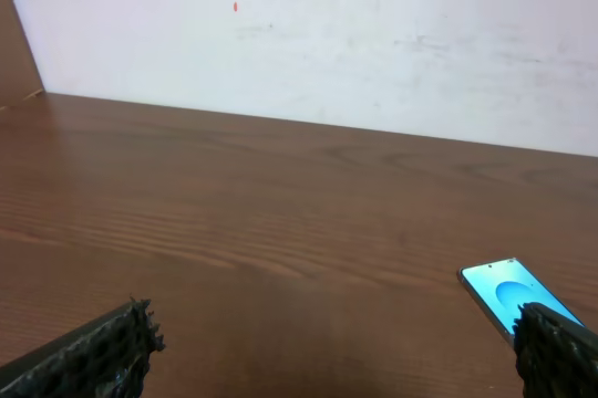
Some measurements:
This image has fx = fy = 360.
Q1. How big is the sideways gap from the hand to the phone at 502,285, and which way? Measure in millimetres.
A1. Something like 159 mm to the right.

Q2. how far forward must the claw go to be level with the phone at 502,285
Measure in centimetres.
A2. Roughly 18.6 cm.

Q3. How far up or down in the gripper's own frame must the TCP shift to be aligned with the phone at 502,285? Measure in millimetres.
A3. Shift 141 mm down.

